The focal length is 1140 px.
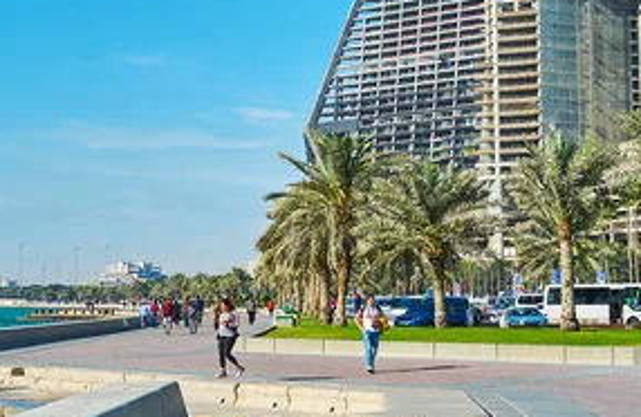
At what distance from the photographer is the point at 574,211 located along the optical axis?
1769 inches

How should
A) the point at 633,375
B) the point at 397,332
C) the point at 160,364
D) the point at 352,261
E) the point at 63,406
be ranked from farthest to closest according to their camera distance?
the point at 352,261 > the point at 397,332 > the point at 160,364 > the point at 633,375 > the point at 63,406

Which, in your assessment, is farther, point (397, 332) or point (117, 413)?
point (397, 332)

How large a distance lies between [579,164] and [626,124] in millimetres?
8162

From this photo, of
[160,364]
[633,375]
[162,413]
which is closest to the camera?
[162,413]

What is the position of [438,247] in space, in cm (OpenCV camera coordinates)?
(478, 160, 4662)

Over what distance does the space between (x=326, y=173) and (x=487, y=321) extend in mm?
21108

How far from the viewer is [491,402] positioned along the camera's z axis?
1801 cm

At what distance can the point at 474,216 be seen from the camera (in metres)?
46.8

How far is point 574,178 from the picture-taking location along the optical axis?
44.6 meters

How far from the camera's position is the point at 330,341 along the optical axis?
113 ft

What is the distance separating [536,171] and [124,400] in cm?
3580

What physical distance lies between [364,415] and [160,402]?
389 centimetres

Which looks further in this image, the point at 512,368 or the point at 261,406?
the point at 512,368

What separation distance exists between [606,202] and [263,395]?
3355 cm

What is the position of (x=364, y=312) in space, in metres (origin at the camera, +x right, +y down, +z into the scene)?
(0.92, 2.21, 24.14)

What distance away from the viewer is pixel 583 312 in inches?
2152

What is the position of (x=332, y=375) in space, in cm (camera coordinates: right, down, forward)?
(26, 358, 2439)

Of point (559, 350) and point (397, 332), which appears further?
point (397, 332)

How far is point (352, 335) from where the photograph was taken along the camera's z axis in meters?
40.9

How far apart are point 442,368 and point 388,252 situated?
2186 centimetres

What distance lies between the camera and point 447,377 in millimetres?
24006

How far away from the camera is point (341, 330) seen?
44033mm
